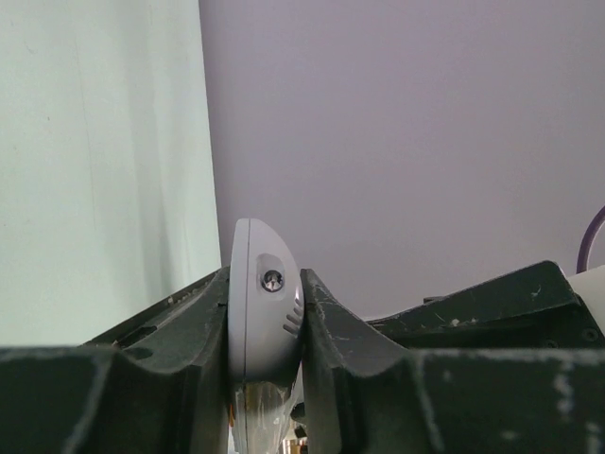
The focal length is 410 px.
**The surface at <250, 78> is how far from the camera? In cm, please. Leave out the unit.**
82.8

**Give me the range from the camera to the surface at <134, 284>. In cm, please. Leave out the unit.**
44.7

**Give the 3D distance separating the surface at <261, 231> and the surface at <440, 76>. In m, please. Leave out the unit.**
0.806

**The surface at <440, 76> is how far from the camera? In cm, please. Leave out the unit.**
80.7

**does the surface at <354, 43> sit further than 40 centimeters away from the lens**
Yes

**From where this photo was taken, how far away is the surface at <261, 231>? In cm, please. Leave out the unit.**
11.0

